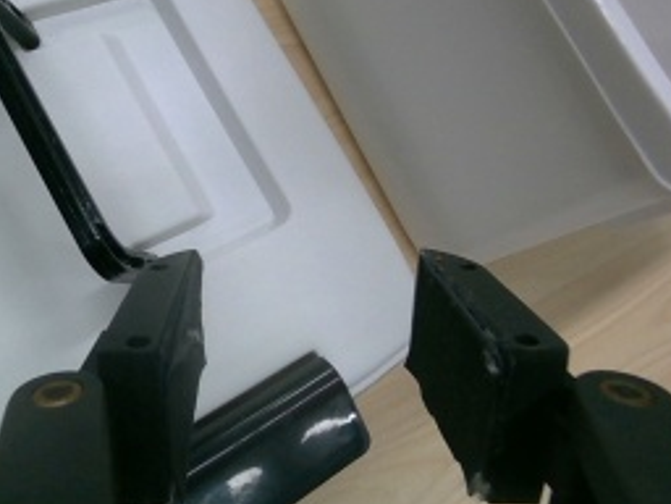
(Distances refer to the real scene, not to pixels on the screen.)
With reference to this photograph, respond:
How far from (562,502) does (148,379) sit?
5.4cm

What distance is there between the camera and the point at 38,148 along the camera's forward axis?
0.440 ft

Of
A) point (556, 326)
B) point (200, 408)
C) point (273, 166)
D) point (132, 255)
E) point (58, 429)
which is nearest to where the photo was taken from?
point (58, 429)

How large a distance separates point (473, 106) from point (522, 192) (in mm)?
32

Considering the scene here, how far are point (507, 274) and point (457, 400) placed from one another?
0.632 feet

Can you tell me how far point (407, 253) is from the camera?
0.247 m

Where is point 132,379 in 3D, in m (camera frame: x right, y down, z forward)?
(-0.026, 0.017, 0.071)

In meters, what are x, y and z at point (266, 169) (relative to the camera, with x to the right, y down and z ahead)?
(-0.026, -0.030, 0.208)

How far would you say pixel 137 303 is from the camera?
0.083m

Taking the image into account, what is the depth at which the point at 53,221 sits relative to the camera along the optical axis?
0.168 meters

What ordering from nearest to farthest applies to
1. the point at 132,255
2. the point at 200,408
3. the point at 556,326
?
the point at 132,255 < the point at 200,408 < the point at 556,326

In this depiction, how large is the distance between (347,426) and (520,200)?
0.091 metres

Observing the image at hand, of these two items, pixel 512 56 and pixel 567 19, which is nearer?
pixel 567 19

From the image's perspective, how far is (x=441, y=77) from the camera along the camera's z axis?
0.199 metres

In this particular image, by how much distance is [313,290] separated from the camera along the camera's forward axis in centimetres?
20.1

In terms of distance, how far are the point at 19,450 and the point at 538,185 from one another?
0.539 feet

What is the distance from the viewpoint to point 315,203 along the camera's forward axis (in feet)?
0.695

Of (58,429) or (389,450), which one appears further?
(389,450)

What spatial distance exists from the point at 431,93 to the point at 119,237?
0.387 ft

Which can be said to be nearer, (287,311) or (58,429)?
(58,429)

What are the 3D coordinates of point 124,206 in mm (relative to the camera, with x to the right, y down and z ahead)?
(-70, -15, 182)

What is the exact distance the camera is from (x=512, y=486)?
0.081 m

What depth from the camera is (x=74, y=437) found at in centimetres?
6.0
